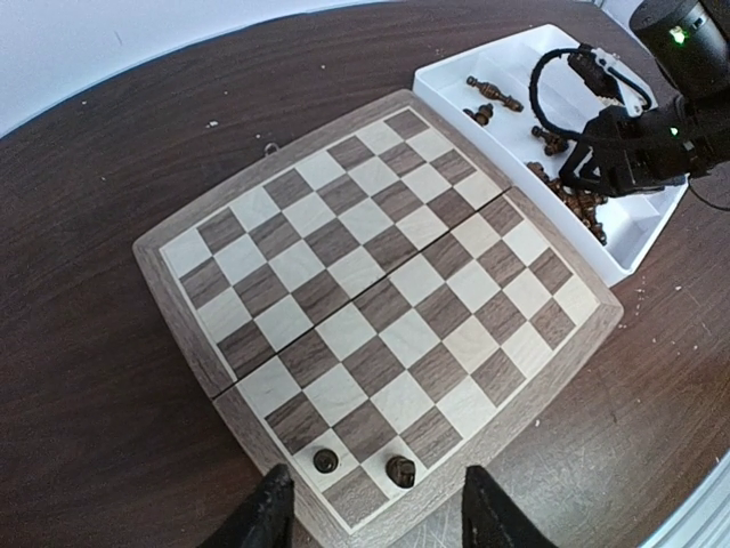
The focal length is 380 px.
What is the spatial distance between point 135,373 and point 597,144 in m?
0.401

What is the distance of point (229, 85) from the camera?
1.198 feet

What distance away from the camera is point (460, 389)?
24.2 centimetres

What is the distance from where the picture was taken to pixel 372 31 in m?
0.416

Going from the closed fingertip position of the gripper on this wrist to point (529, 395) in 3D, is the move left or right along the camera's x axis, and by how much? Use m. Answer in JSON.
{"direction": "right", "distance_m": 0.106}

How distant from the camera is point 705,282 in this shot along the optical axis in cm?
32.1

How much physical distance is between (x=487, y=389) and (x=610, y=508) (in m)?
0.161

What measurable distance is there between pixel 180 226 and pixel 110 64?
1.145ft

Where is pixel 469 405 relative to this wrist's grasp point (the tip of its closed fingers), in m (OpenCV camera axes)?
(0.061, 0.026, 0.146)

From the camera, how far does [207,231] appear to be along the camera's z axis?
0.889 feet

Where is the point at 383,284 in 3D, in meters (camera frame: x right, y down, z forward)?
(0.006, 0.000, 0.264)

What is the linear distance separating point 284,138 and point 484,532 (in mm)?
347

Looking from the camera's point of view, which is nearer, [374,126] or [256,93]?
[374,126]

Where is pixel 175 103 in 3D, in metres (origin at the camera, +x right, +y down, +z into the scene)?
(-0.220, -0.200, 0.352)

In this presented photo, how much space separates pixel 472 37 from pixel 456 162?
26.5cm

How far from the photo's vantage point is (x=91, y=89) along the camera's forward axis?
0.363 meters

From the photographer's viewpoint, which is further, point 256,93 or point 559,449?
point 256,93

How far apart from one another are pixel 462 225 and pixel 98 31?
506 mm

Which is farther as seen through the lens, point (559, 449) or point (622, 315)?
point (622, 315)

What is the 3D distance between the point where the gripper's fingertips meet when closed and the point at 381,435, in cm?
14.1

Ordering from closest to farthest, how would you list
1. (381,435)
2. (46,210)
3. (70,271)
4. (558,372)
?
(381,435), (558,372), (70,271), (46,210)

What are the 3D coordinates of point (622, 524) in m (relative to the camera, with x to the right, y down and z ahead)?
(0.204, 0.197, 0.230)

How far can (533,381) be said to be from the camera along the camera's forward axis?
0.248m

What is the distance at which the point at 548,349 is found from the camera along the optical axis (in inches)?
10.10

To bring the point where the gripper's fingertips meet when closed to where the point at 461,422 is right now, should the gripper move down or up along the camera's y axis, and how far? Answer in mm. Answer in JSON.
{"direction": "down", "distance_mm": 36}

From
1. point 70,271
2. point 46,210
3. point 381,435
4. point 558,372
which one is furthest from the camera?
point 46,210

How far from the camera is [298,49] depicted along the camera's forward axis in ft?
1.291
